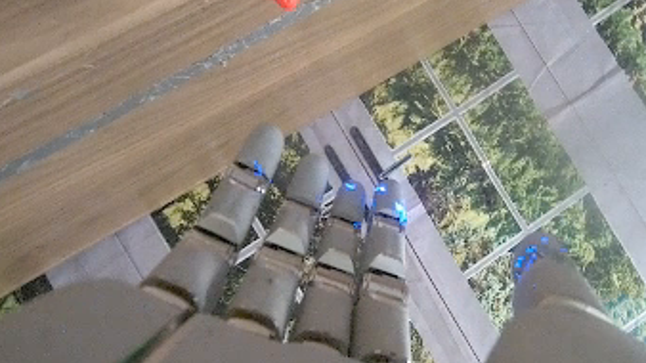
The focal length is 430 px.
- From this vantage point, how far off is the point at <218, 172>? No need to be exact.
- 62 centimeters
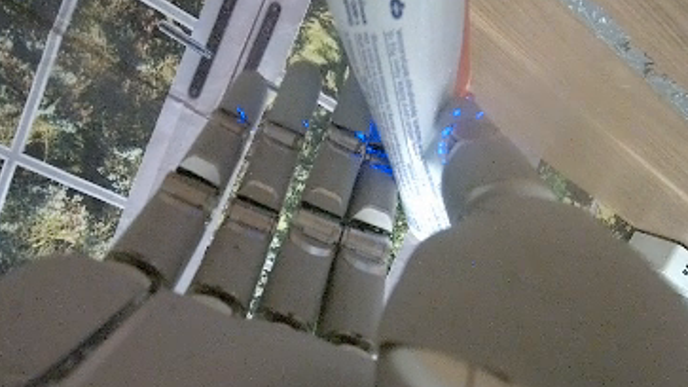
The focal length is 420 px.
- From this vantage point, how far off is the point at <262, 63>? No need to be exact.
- 48 centimeters
